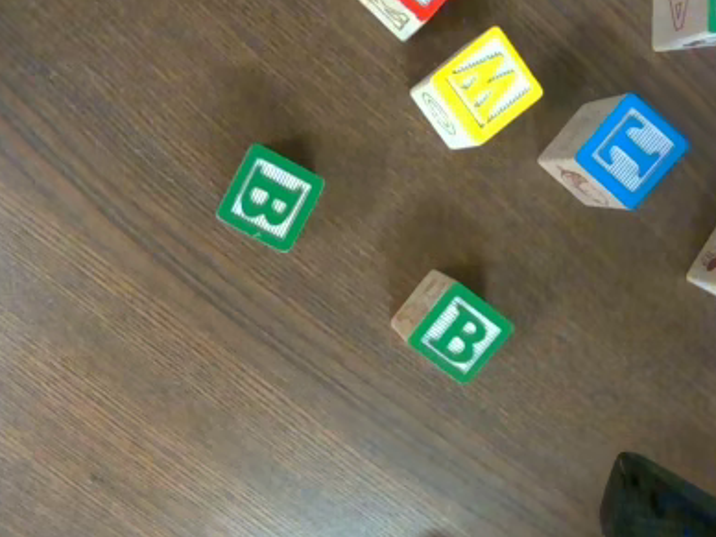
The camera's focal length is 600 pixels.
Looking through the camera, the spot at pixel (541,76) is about 255 millimetres away.
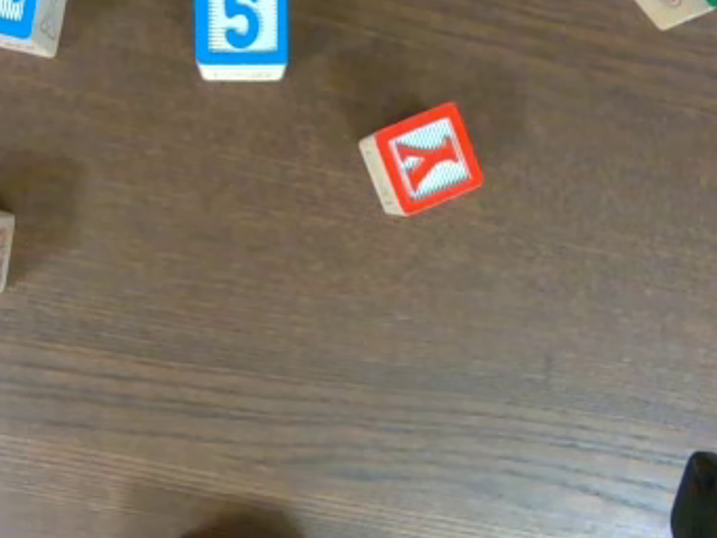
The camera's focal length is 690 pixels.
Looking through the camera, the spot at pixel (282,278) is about 260 millimetres away.
